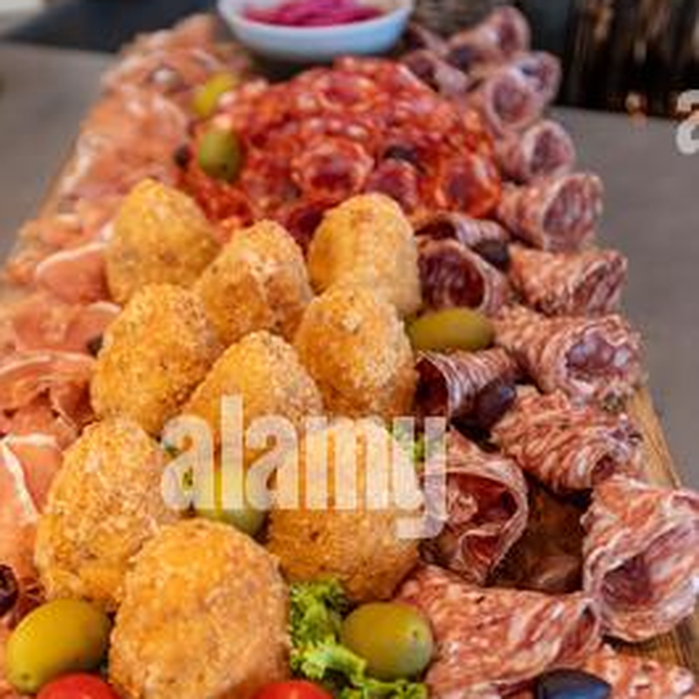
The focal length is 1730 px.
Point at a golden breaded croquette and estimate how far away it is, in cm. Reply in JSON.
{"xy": [199, 626], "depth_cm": 49.4}
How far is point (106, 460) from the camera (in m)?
0.535
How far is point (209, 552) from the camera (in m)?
0.501
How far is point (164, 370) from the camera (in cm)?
59.9
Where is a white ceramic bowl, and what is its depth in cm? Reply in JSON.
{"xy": [315, 35], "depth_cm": 91.8}
